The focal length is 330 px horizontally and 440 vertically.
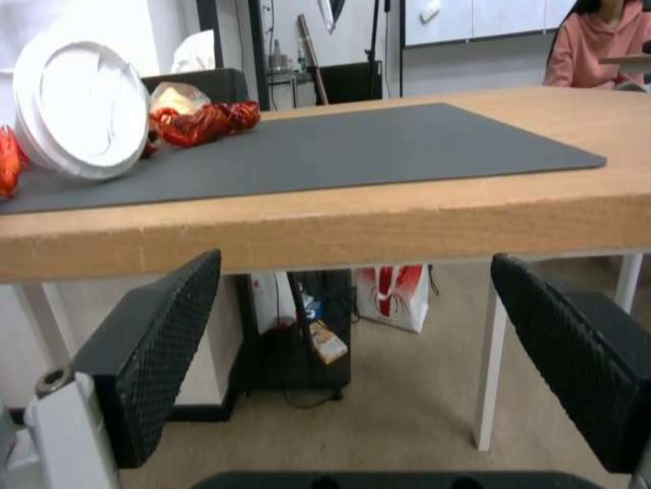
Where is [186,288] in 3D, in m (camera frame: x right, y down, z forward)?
(-0.038, 0.009, 0.089)

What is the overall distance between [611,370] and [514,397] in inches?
46.00

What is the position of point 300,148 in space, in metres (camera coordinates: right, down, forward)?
(-0.024, -0.063, 0.289)

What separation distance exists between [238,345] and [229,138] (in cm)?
91.8

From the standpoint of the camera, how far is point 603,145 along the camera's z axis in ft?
0.678

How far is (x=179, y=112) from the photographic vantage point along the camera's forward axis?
500mm

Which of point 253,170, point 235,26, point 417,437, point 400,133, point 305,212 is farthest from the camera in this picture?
point 235,26

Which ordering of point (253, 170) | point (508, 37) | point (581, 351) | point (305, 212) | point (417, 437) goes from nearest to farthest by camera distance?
point (581, 351) < point (305, 212) < point (253, 170) < point (417, 437) < point (508, 37)

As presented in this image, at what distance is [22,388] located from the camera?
111.9cm

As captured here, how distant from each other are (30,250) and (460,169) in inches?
9.25

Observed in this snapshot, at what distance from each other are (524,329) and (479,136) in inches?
7.29

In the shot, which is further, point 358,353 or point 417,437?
point 358,353

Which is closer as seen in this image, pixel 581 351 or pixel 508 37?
pixel 581 351

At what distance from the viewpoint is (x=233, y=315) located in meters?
1.190

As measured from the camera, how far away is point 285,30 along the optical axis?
253.4 cm

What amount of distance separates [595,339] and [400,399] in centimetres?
110.0

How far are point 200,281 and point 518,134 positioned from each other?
0.242m

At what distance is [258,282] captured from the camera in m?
1.161

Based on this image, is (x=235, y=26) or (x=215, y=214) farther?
(x=235, y=26)

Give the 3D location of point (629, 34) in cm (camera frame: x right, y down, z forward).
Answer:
(131.2, -68.3, 142.4)

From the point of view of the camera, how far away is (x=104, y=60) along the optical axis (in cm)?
24.8

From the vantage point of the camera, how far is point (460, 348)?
4.188ft

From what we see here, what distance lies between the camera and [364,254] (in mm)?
155
